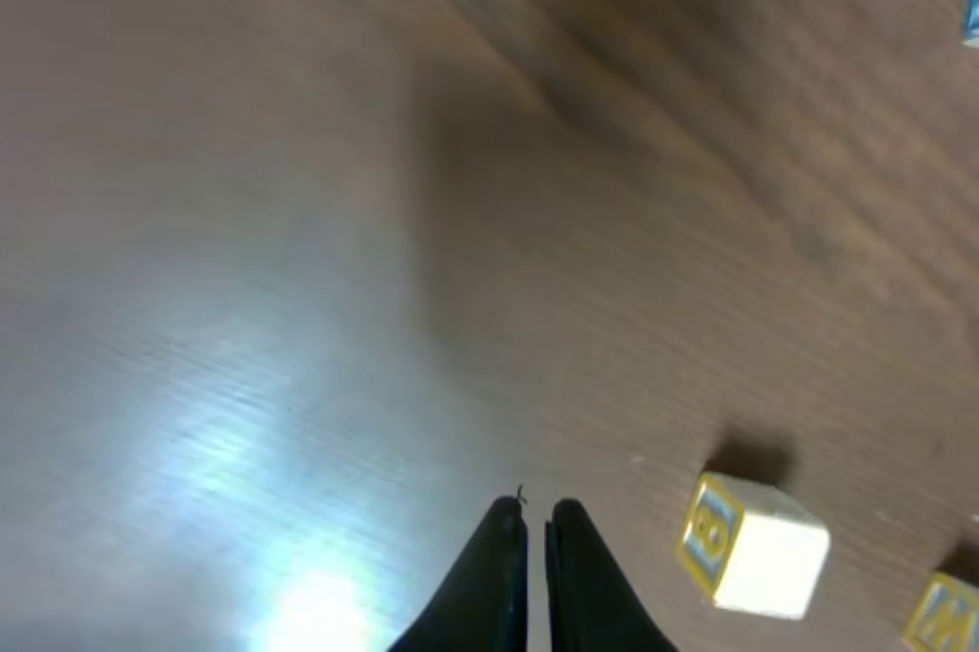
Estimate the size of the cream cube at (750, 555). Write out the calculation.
Real size ≈ 4.2 cm
Edges: (734, 610), (771, 485)
Apparent size = √((771 - 734)² + (610 - 485)²) = 130 px
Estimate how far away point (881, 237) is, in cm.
20.4
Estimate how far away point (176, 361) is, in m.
0.164
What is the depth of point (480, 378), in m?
0.183
